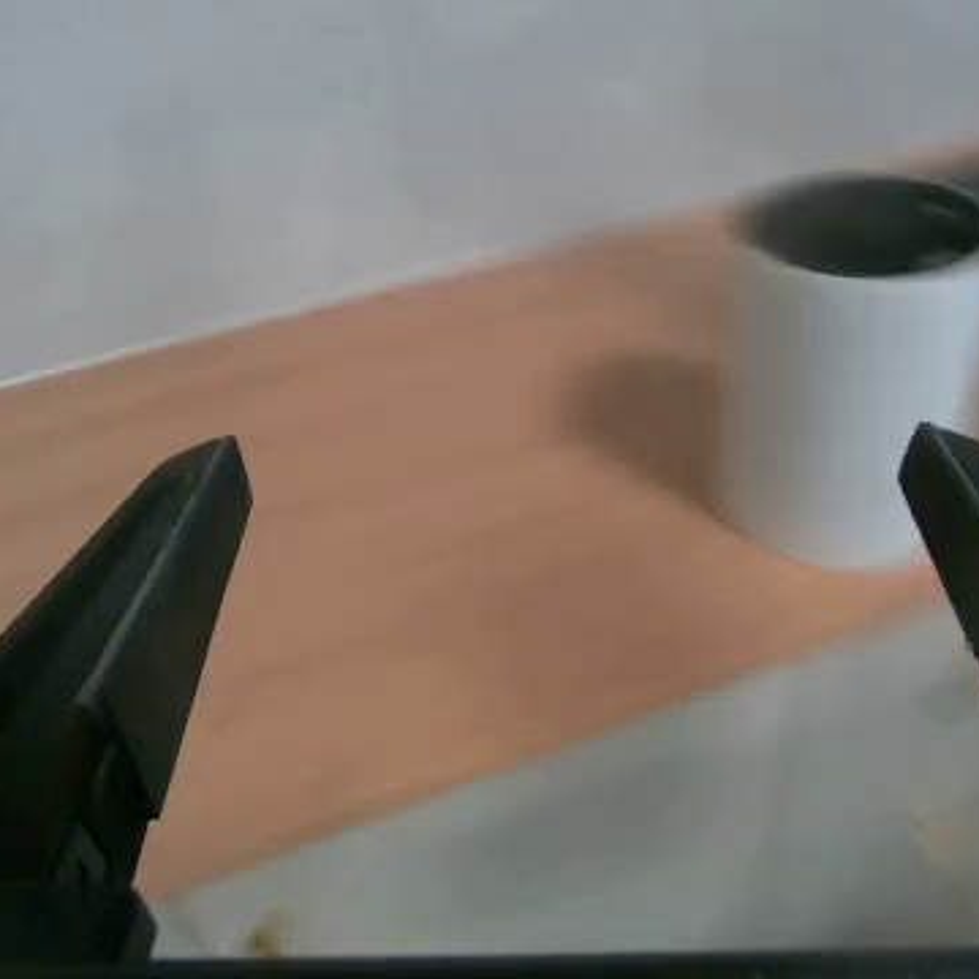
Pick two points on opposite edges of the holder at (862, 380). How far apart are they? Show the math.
Real size ≈ 23.4 cm
Edge pixels: (843, 567), (884, 178)
Apparent size = √((884 − 843)² + (567 − 178)²) = 391 px
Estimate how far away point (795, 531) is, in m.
0.557
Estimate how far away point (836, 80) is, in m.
1.051
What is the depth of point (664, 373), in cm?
74.7
